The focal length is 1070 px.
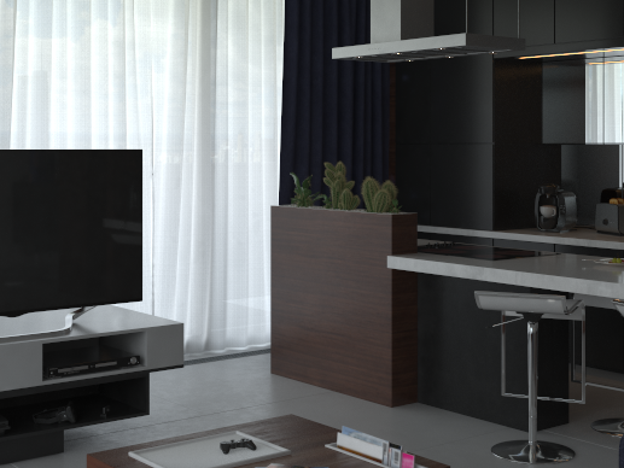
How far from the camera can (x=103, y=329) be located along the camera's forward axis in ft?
15.4

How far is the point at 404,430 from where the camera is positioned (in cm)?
498

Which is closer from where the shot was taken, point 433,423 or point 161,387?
point 433,423

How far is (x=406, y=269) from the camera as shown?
205 inches

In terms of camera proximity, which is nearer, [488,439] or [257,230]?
[488,439]

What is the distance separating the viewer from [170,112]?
654 cm

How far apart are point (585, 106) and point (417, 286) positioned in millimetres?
2096

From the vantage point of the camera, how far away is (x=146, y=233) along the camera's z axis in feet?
21.2

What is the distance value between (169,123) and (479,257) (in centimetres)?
231

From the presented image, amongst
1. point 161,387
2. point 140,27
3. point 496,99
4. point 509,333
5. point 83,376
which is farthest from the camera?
point 496,99

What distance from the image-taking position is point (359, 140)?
736 cm

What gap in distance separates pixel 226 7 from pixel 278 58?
52 cm

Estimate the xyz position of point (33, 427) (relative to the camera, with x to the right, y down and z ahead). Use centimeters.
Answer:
(-116, 80, 455)

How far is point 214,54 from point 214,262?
1313mm

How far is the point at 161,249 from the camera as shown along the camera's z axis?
6572 millimetres

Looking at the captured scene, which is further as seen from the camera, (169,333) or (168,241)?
(168,241)

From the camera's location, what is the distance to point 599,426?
499 centimetres

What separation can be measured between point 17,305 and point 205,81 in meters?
2.47

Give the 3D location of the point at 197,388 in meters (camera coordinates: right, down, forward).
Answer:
(-0.61, 0.83, 5.82)

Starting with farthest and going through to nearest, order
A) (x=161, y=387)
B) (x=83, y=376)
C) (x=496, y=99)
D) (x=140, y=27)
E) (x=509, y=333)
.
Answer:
1. (x=496, y=99)
2. (x=140, y=27)
3. (x=161, y=387)
4. (x=509, y=333)
5. (x=83, y=376)

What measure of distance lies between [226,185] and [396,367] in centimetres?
195

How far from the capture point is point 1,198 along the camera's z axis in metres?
4.53

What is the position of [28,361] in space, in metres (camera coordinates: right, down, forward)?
(-1.16, 0.52, 4.44)
